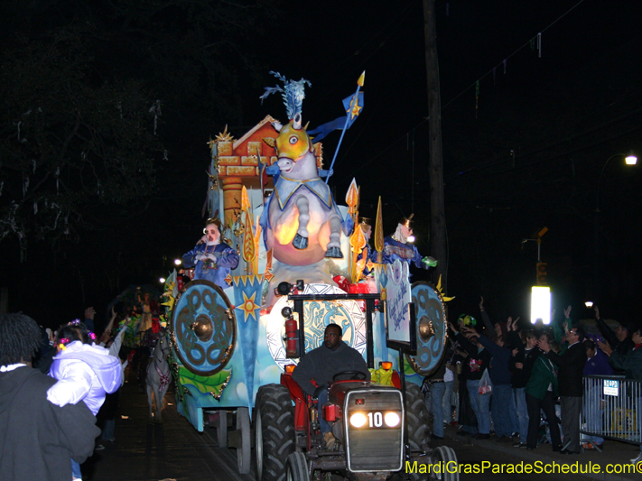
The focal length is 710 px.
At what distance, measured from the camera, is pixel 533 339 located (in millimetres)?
11576

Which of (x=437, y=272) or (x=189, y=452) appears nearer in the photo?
(x=189, y=452)

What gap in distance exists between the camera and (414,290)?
10138mm

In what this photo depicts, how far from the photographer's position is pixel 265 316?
9.27 meters

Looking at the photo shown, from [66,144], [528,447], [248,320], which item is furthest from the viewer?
[66,144]

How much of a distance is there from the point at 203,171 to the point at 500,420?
42.6 feet

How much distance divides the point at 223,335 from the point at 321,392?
2695 millimetres

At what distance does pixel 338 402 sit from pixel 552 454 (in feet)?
17.8

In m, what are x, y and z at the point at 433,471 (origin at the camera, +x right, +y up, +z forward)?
(1.05, -2.16, 6.64)

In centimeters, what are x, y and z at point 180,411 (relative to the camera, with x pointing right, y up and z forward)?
(-229, -278, 1162)

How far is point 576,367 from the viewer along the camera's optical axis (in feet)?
35.4

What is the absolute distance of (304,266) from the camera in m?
9.85

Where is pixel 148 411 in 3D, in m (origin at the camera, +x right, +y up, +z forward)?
(-3.85, -3.83, 15.95)

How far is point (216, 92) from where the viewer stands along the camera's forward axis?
2122 centimetres

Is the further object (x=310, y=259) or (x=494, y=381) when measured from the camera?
(x=494, y=381)

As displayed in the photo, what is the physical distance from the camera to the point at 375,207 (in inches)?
1391

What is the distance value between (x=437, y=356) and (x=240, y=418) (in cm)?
288

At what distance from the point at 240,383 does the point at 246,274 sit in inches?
57.7

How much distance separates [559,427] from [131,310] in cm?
1394

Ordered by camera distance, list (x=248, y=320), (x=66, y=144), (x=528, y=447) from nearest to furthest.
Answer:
1. (x=248, y=320)
2. (x=528, y=447)
3. (x=66, y=144)

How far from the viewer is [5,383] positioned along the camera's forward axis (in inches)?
156

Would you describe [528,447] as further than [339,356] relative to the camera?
Yes

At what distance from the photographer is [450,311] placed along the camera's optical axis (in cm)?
4052
